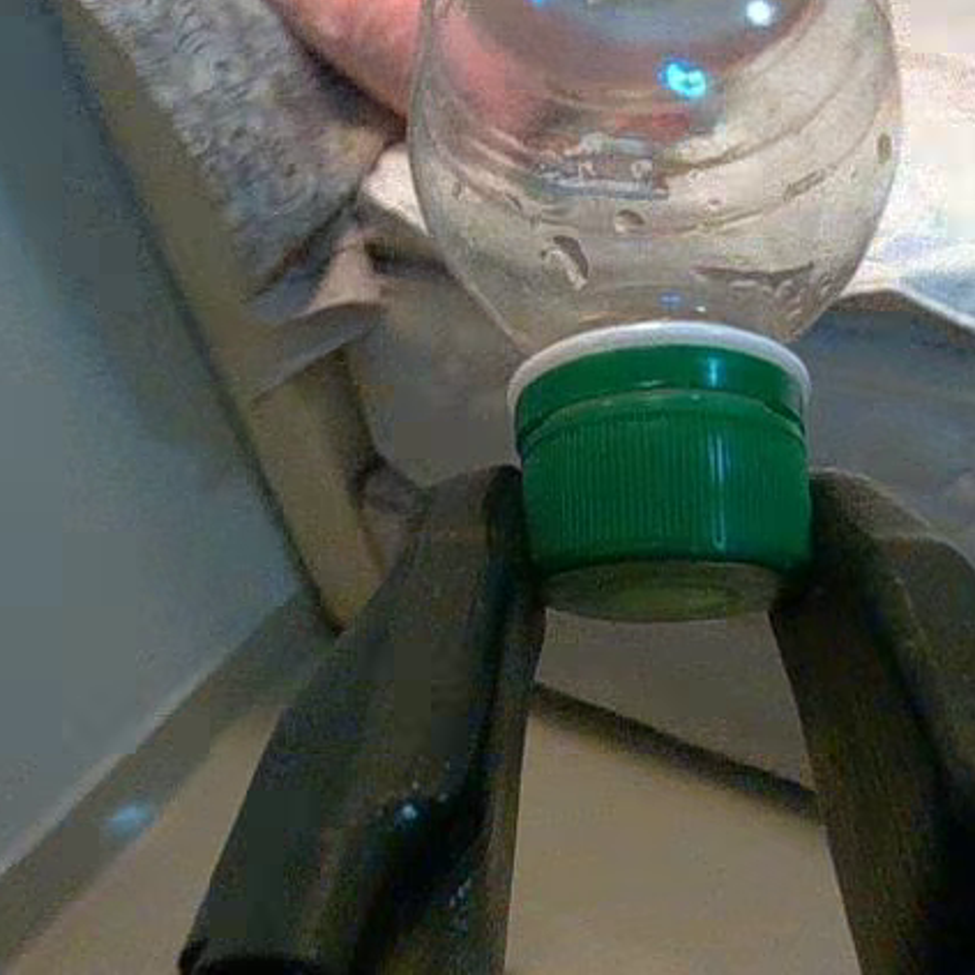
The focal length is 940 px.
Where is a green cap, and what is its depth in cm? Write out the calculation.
Pixel: (662, 450)
Endpoints: (519, 448), (805, 448)
Size in the image = 805 - 519 = 286 px
Actual size ≈ 2.7 cm
Depth = focal length * actual size / size in the image = 940 * 2.7 / 286 = 8.9 cm
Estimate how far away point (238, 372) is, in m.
0.88
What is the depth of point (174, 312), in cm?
92.3
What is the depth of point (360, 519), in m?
0.97
